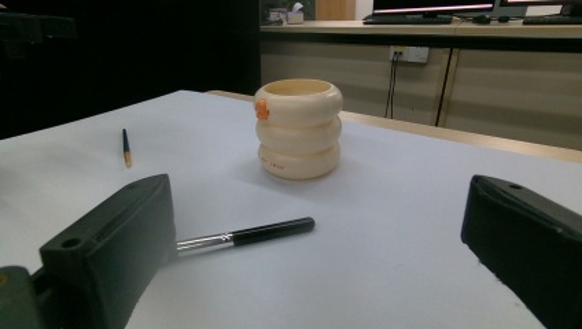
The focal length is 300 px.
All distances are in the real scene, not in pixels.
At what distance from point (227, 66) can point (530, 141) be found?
145.6 centimetres

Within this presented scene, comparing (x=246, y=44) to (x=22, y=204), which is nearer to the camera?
(x=22, y=204)

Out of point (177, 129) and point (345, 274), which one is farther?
point (177, 129)

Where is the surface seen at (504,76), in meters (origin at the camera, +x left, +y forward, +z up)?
(-0.910, 1.252, 0.377)

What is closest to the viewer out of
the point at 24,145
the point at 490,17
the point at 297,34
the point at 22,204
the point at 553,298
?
the point at 553,298

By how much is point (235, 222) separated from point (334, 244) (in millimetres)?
97

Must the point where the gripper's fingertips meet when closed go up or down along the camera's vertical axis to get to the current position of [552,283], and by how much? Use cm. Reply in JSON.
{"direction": "down", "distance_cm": 1.6}

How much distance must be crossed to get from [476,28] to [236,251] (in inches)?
54.31

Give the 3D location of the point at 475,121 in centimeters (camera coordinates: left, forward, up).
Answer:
(-86.7, 138.0, 20.3)

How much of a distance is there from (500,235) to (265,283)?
0.181 metres

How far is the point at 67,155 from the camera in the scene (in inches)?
17.05

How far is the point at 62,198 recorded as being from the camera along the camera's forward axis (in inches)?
13.18

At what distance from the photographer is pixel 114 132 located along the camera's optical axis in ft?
1.676

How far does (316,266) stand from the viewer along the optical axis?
236 millimetres

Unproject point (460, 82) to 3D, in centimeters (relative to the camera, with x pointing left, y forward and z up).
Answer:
(-77.7, 134.7, 37.4)

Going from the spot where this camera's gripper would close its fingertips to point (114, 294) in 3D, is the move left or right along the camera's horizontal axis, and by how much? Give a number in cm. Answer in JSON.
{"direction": "left", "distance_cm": 4.6}

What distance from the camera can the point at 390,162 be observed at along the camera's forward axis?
1.252ft

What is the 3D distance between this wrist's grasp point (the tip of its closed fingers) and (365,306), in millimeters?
134

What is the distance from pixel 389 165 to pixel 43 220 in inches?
15.27

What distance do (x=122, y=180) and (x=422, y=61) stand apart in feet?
4.545

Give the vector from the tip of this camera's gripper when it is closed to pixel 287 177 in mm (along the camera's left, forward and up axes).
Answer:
(12, 235, -7)

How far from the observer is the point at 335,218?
28.7 cm

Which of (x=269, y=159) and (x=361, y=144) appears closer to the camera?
(x=269, y=159)

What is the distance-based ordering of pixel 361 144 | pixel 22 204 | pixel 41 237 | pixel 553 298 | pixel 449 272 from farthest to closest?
pixel 361 144 → pixel 22 204 → pixel 41 237 → pixel 449 272 → pixel 553 298

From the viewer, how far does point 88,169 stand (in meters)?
0.394

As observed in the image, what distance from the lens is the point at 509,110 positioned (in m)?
1.289

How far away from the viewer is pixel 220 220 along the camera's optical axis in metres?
0.292
